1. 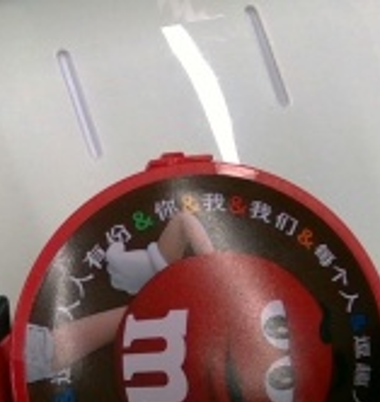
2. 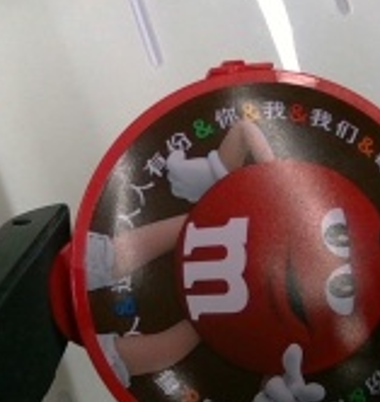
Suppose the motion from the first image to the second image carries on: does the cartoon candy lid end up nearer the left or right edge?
right
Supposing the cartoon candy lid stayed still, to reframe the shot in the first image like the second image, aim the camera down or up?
down
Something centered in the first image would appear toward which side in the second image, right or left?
right
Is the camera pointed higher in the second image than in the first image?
no
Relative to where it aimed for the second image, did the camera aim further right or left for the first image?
right
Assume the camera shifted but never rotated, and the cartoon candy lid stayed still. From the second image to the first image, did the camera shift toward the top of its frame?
yes
